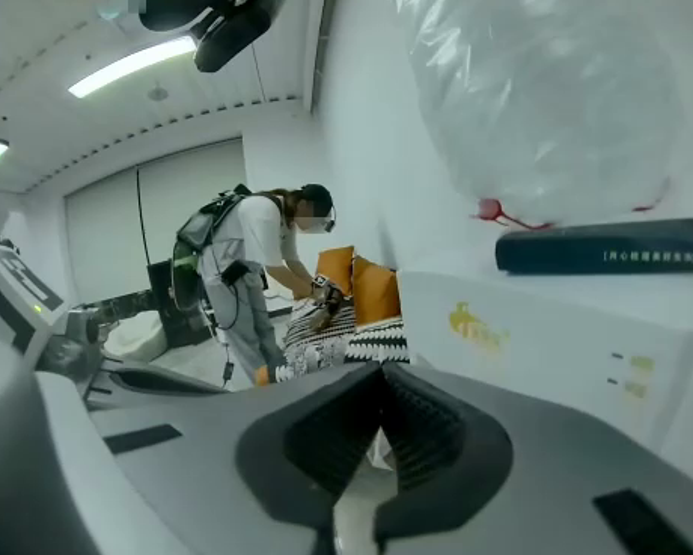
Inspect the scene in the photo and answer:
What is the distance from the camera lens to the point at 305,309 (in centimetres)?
179.7

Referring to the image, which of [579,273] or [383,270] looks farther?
[383,270]

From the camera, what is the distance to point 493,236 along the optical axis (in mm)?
478

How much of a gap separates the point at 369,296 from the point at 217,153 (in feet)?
10.423

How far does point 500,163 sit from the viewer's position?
0.134 metres

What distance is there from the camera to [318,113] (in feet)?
8.260

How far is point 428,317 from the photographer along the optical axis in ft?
0.718

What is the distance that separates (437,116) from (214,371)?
2.622 m

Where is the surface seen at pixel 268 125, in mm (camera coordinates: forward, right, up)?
(2656, -1113, 1977)

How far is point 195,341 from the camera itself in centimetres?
290.5

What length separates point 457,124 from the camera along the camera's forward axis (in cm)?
15.6

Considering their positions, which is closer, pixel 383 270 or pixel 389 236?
pixel 383 270

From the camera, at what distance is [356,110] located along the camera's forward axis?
1227 millimetres

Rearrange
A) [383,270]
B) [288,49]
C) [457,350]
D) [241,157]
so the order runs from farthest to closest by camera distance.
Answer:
[241,157] > [288,49] > [383,270] > [457,350]

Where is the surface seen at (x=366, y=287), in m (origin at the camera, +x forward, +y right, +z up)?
(1.076, 0.094, -0.047)

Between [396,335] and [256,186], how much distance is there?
275.2cm

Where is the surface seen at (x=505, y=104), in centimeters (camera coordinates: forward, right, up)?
(10.8, 10.8, 12.1)

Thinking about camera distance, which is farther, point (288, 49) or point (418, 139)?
point (288, 49)

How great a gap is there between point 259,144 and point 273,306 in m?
2.175

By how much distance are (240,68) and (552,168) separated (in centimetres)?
303.2

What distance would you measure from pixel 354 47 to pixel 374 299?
4.810 feet

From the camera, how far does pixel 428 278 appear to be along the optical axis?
202mm

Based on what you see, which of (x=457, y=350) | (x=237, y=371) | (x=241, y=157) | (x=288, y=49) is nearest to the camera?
(x=457, y=350)
